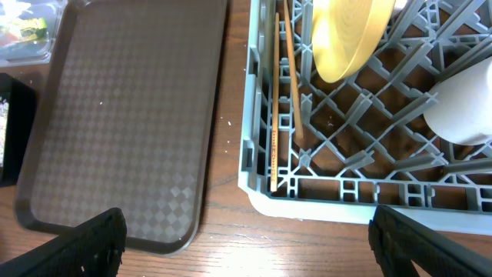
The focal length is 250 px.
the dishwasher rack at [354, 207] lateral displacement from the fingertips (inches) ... right 4.6
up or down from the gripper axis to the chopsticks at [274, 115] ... down
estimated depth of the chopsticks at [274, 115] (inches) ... 12.5
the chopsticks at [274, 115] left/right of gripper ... right
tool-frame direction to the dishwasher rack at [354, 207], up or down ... down
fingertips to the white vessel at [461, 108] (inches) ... right 7.9, up 0.0, forward 5.9
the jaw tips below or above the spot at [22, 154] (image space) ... below
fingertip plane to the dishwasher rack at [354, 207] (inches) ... 5.5
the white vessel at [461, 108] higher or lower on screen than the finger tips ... higher
